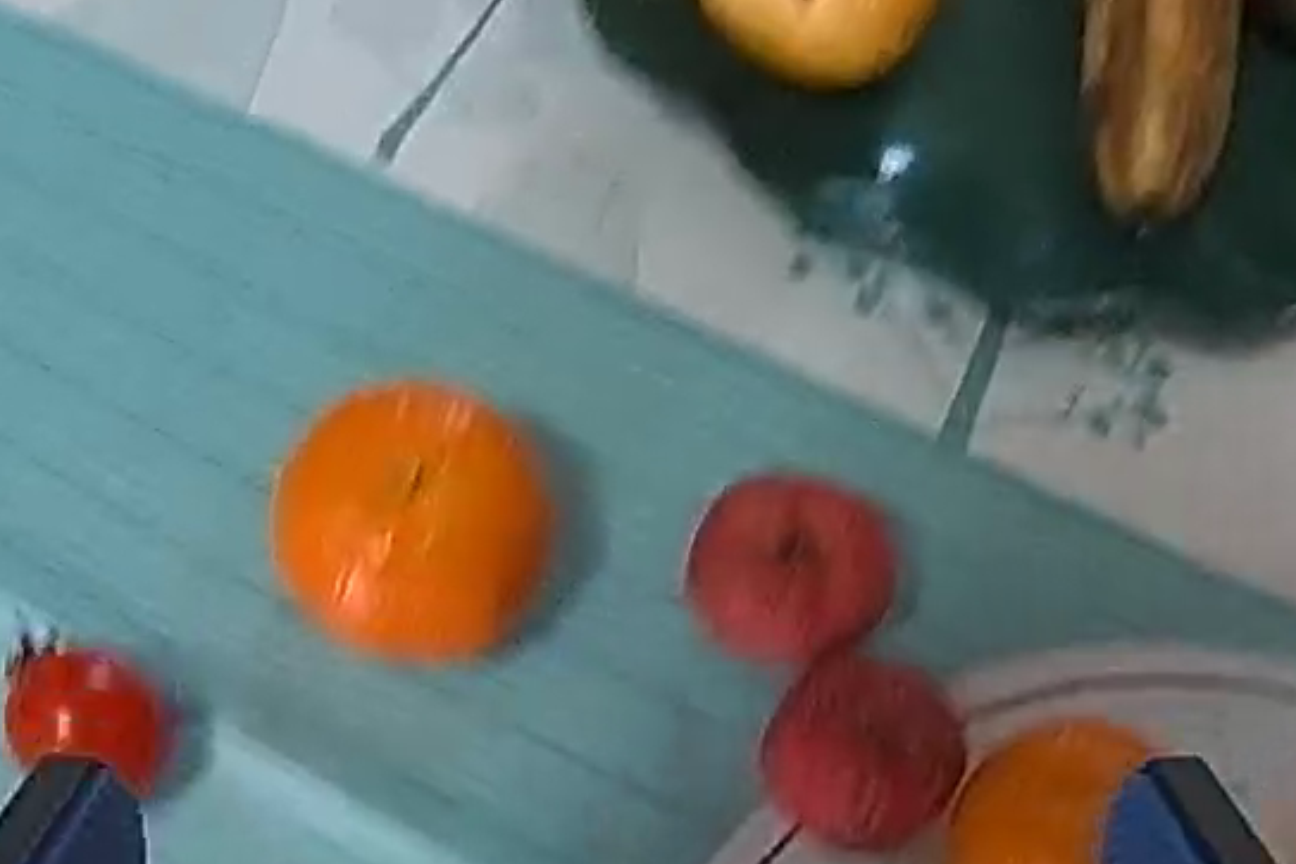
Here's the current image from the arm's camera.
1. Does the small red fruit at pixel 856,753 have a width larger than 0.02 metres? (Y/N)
Y
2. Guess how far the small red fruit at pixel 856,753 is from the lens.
Approximately 0.220 metres
